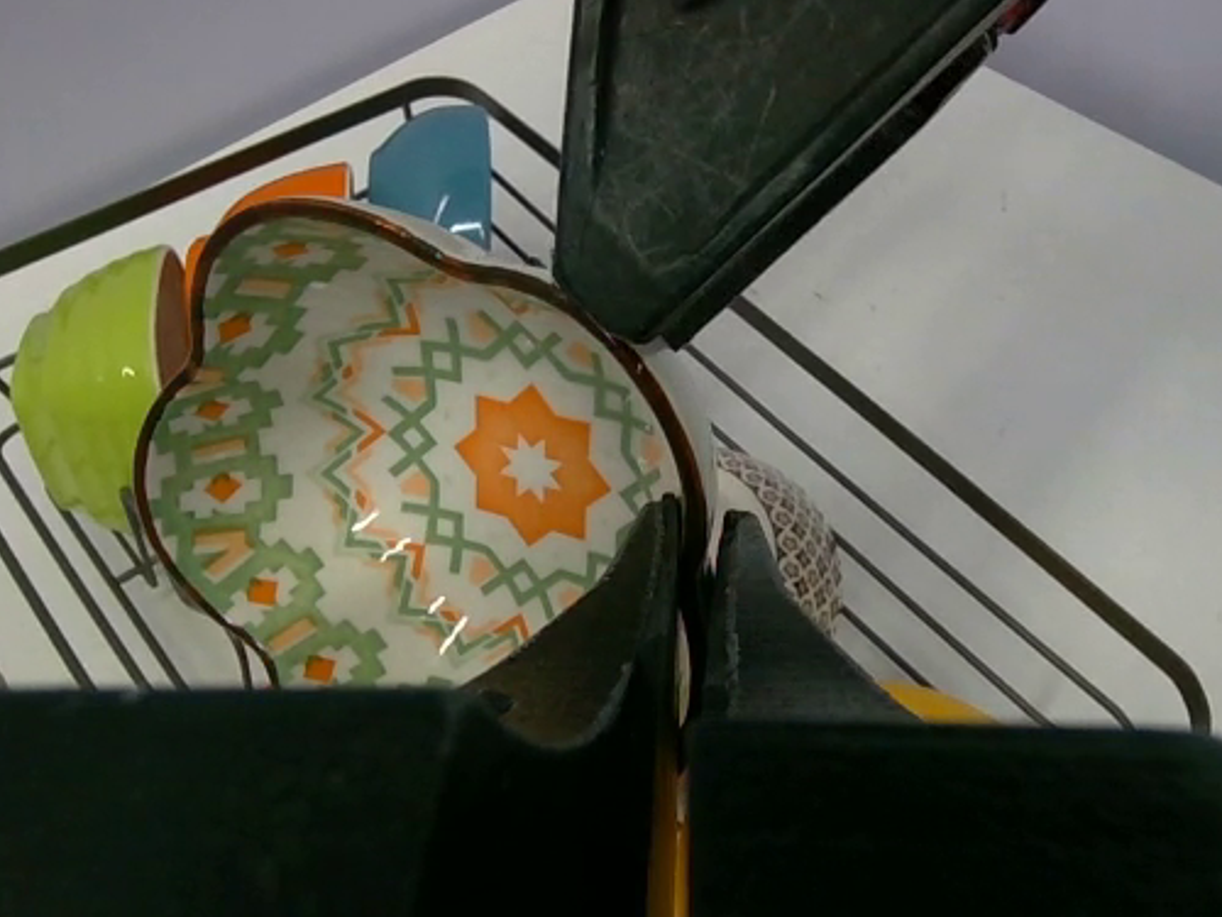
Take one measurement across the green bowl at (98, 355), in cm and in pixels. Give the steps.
Actual size ≈ 9.2 cm
Edges: (51, 497), (137, 252)
Size in the image = sqrt((137 - 51)^2 + (497 - 252)^2) = 260 px
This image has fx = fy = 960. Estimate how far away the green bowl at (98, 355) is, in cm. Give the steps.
Depth = focal length * actual size / size in the image = 960 * 9.2 / 260 = 34.0 cm
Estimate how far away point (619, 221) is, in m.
0.101
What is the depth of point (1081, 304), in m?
0.545
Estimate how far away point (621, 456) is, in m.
0.161
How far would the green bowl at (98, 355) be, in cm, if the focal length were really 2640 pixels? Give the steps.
Depth = focal length * actual size / size in the image = 2640 * 9.2 / 260 = 93.4 cm
